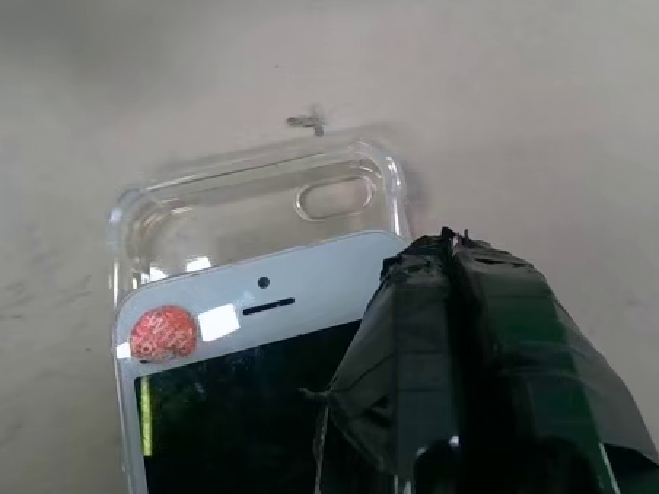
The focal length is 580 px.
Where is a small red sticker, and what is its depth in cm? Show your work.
Pixel: (161, 335)
Opposite edges: (130, 333), (197, 333)
Size in pixels = 197 - 130 = 67 px
Actual size ≈ 1.2 cm
Depth = focal length · actual size / size in pixels = 580 · 1.2 / 67 = 10.4 cm
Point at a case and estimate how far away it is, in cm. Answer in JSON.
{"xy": [260, 203], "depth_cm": 12.5}
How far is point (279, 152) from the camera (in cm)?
12.9
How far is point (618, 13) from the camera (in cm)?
14.3
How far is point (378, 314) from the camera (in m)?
0.073
